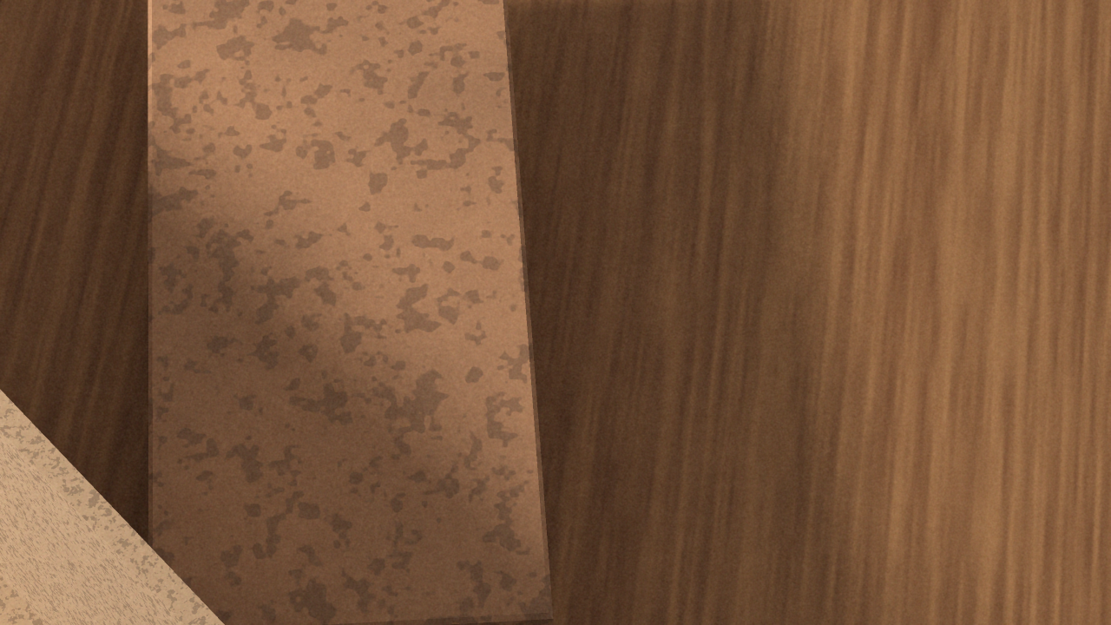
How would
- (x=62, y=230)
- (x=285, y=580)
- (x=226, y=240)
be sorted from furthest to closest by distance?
(x=62, y=230)
(x=226, y=240)
(x=285, y=580)

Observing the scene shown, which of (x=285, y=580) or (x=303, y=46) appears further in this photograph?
(x=303, y=46)

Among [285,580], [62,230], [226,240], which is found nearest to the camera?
[285,580]

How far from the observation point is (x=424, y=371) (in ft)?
1.817

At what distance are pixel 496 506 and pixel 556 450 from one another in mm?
42

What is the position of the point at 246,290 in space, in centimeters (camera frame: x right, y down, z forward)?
(-5.4, -0.4, 56.2)

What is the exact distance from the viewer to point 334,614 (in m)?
0.529

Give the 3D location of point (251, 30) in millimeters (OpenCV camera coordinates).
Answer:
(-56, -52, 592)

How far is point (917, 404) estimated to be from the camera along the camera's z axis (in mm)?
587

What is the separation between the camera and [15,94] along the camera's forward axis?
620 millimetres

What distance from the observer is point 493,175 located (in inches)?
22.66

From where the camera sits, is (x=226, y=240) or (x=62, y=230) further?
(x=62, y=230)

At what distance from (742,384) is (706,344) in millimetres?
11

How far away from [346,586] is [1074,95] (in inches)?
7.33

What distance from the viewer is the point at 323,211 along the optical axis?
571mm

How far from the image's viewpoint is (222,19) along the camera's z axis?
593 millimetres

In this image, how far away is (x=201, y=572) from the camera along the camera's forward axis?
53.3cm

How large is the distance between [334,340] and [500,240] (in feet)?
0.116

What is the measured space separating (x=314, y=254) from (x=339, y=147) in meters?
0.023

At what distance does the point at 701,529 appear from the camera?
0.572 m

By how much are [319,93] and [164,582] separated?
132 millimetres

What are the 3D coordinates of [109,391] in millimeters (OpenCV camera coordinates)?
(-81, 15, 586)
